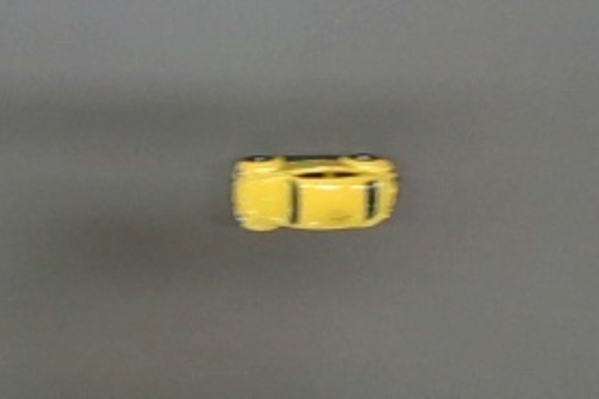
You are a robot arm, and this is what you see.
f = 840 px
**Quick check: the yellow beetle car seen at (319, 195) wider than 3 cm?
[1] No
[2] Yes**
[2] Yes

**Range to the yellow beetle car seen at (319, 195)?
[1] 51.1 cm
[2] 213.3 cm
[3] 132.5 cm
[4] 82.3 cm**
[1] 51.1 cm

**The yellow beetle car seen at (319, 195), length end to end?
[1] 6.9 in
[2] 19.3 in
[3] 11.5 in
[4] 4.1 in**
[4] 4.1 in

